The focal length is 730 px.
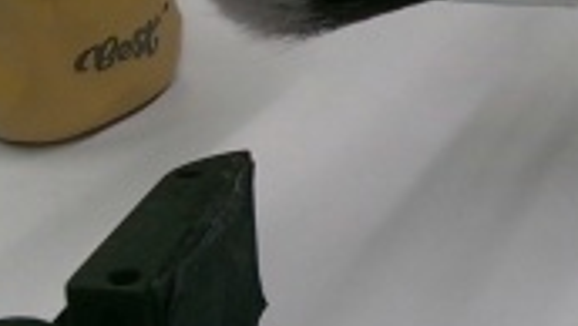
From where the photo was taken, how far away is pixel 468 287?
0.747 feet

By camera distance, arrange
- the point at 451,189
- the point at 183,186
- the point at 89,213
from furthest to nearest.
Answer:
the point at 451,189 → the point at 89,213 → the point at 183,186

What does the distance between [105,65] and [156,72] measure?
0.024 metres

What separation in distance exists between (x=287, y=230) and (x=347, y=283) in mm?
29

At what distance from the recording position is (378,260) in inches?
9.19

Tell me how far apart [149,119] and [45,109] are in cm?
4.0

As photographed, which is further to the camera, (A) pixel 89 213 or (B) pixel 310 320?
(A) pixel 89 213

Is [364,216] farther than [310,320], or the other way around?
[364,216]

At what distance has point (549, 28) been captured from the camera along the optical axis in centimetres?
36.3

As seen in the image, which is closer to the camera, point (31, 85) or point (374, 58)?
point (31, 85)

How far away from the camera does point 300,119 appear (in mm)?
285

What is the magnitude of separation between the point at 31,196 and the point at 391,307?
116 mm

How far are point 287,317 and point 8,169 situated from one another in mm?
103

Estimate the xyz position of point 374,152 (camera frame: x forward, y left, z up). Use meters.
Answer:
(0.274, -0.033, 0.004)

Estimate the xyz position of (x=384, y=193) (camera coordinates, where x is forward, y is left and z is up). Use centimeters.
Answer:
(25.8, -3.5, -1.1)

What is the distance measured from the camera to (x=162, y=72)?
0.898 ft

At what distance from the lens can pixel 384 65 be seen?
0.320 meters

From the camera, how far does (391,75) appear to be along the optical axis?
0.314m

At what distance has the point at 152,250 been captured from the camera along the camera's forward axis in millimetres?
79

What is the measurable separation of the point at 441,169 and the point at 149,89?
10.9 centimetres

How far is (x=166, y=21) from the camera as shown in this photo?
26.3 cm

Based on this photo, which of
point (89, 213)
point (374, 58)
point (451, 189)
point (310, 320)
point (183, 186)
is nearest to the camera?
point (183, 186)

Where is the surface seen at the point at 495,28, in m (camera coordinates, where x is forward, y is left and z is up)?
(0.356, -0.104, 0.068)
